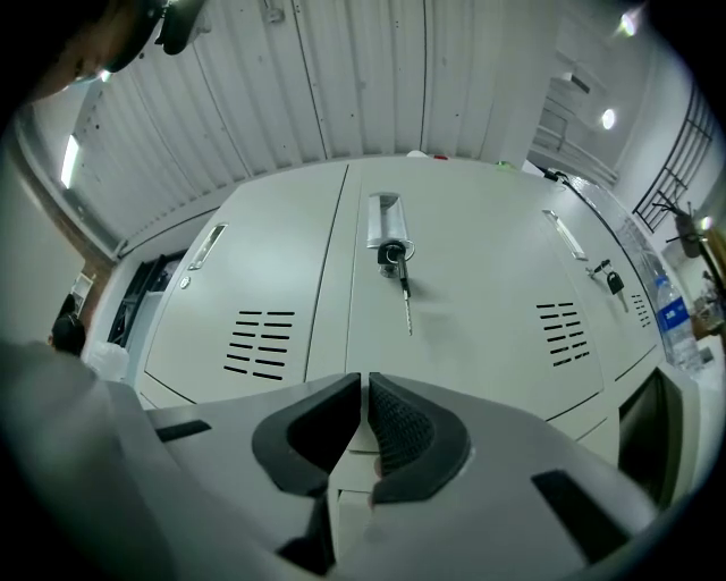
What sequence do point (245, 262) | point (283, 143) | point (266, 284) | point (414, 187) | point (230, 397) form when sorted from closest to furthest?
1. point (230, 397)
2. point (266, 284)
3. point (245, 262)
4. point (414, 187)
5. point (283, 143)

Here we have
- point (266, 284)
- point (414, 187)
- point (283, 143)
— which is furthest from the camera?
point (283, 143)

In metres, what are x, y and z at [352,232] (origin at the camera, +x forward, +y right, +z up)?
(0.189, -0.013, 0.067)

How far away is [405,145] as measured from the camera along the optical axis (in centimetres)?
103.9

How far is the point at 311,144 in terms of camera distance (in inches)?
40.59

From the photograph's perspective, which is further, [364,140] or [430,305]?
[364,140]

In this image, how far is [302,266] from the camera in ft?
0.559

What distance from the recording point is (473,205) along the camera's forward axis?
197 millimetres

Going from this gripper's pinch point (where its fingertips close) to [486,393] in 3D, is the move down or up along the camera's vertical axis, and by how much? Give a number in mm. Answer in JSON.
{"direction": "down", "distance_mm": 19}

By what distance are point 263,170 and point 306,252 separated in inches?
63.20

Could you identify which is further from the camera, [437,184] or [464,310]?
[437,184]

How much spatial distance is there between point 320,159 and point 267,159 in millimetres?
452

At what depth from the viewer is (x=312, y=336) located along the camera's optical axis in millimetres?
131

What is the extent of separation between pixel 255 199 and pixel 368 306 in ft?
1.033

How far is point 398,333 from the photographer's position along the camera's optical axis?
0.126 metres

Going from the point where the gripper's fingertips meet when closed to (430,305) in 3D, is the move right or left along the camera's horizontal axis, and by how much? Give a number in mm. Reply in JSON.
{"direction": "right", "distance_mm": 61}

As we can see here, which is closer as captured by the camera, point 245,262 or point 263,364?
point 263,364

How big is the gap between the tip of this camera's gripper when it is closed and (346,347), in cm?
2.2

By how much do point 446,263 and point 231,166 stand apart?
1.873 m

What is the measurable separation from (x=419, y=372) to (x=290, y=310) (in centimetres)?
11.6

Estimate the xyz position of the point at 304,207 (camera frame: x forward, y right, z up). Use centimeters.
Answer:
(23.1, -8.7, 12.3)

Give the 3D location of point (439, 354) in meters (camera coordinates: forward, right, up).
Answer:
(0.114, 0.055, -0.046)

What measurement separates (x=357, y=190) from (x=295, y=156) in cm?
135.7

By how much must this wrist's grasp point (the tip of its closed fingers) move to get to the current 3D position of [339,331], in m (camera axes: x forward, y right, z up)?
(0.025, -0.012, 0.021)

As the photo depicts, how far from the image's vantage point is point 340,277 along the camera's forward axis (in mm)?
158

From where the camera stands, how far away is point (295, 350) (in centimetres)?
12.7

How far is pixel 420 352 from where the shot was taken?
4.58 inches
